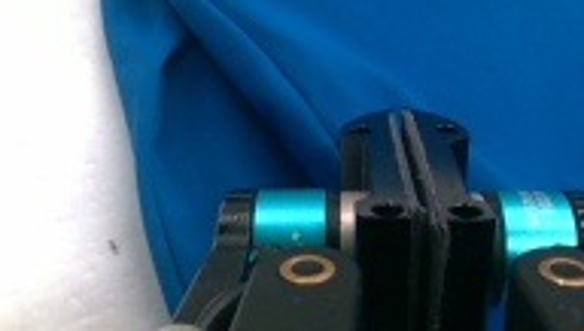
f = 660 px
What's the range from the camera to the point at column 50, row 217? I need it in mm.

Approximately 122 millimetres

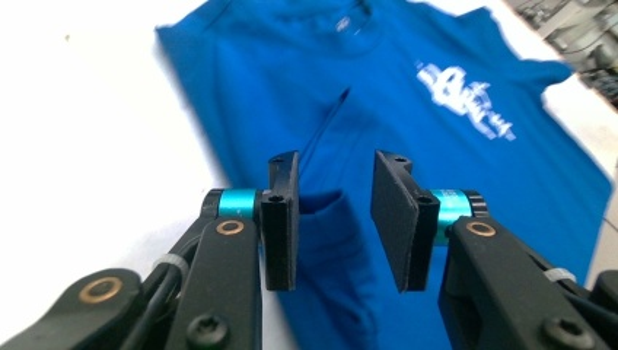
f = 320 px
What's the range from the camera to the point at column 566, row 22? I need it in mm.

Approximately 2502 millimetres

